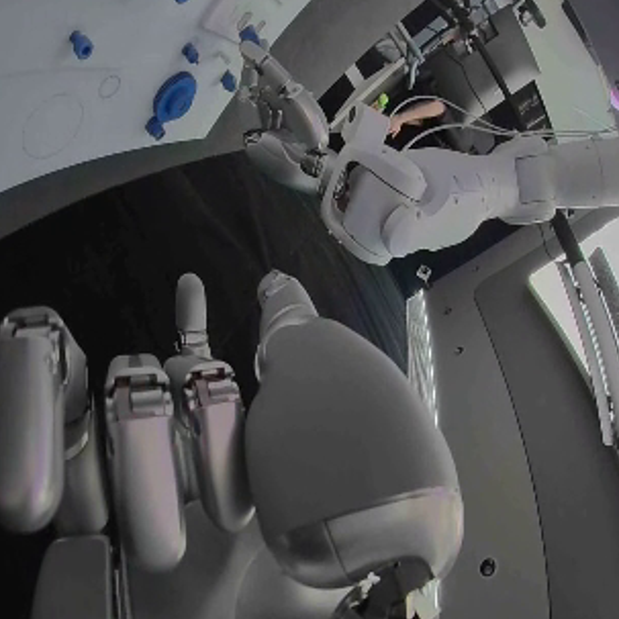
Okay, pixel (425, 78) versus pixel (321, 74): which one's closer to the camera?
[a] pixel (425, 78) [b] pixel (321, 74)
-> [b]
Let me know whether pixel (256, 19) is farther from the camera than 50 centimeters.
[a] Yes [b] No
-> [b]
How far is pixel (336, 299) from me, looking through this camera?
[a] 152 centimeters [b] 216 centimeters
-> [a]
